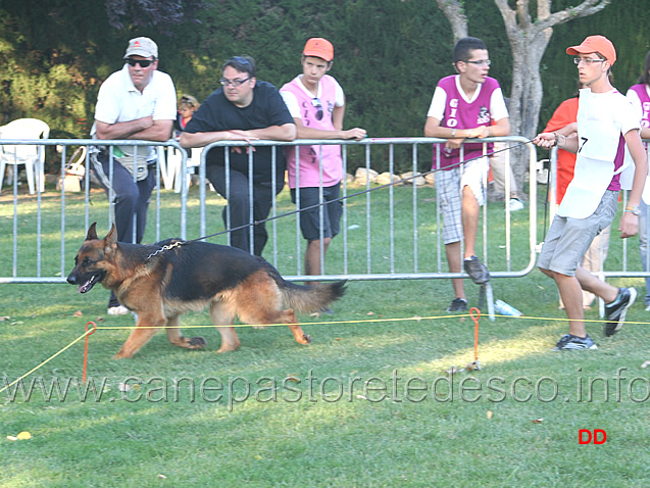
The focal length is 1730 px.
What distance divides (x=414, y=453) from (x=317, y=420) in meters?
0.99

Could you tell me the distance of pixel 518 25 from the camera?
1094 inches

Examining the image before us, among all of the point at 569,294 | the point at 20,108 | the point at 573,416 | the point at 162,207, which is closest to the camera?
the point at 573,416

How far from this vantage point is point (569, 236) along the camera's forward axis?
36.6ft

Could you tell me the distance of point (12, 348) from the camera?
11844 millimetres

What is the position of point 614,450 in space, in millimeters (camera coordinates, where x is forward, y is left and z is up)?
(8023, -1344, -958)

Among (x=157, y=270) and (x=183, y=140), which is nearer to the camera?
(x=157, y=270)

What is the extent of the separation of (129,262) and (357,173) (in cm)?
2032

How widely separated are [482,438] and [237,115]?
19.7ft

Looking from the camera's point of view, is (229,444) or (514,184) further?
(514,184)

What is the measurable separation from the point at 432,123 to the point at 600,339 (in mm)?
2617

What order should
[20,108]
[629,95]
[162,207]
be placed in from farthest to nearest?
1. [20,108]
2. [162,207]
3. [629,95]

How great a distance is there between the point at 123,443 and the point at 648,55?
696cm

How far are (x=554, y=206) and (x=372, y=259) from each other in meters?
5.05

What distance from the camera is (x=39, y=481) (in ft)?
24.6

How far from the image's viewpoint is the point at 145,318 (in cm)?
1144

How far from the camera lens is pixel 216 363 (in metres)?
11.2

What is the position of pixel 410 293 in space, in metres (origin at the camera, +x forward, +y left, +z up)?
(15.66, -0.78, -0.45)

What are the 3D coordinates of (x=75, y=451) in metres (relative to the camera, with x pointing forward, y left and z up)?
(8.09, 1.17, -0.97)

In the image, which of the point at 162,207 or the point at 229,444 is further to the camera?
the point at 162,207

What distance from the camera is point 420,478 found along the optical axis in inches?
295

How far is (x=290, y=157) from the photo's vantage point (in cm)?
1420

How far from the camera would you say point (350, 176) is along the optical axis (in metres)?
31.5
